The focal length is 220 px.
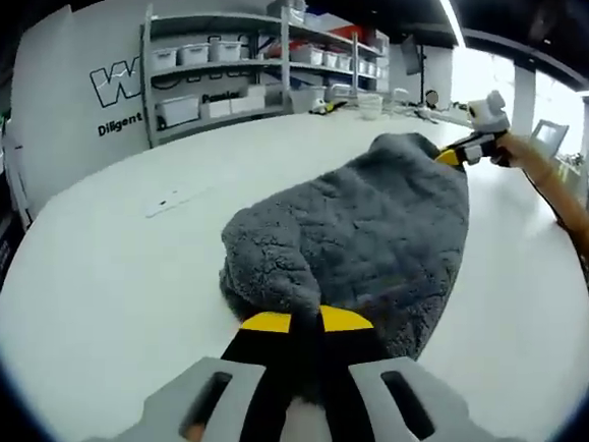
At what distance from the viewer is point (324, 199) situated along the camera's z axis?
16.4 cm

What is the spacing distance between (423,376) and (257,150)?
495mm

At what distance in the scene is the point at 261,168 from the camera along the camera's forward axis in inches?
14.46

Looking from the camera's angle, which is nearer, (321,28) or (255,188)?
(255,188)

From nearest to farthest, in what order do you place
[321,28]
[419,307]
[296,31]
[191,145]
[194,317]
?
1. [419,307]
2. [194,317]
3. [191,145]
4. [296,31]
5. [321,28]

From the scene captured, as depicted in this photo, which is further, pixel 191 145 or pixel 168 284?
pixel 191 145

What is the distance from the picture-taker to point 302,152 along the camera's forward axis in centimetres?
44.0

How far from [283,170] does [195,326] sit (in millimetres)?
279

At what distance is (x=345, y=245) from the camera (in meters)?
0.13

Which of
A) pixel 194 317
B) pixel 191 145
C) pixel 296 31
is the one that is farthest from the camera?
pixel 296 31

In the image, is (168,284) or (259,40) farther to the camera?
(259,40)

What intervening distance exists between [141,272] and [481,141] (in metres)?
0.51

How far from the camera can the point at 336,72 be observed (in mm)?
3171

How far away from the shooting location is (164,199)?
29.5cm

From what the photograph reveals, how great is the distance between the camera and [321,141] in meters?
0.53

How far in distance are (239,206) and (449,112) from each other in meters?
3.58

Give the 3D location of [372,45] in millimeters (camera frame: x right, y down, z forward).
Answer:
(1684, -3870, 3363)

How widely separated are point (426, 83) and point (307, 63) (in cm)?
379.0

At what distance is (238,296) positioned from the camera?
0.15 m

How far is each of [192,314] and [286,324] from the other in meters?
0.08

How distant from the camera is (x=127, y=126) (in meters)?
1.63

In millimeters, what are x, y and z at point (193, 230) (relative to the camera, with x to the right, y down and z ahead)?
(-112, 11, 222)

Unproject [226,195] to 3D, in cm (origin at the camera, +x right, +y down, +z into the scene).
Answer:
(-9.5, -3.5, 28.8)
